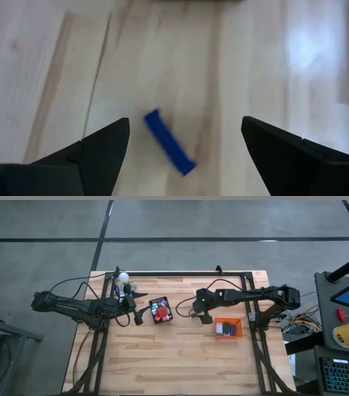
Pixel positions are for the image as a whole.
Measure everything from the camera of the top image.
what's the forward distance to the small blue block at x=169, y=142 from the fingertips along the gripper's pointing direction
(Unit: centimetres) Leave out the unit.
5.1

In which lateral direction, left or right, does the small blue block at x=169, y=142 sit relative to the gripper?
left

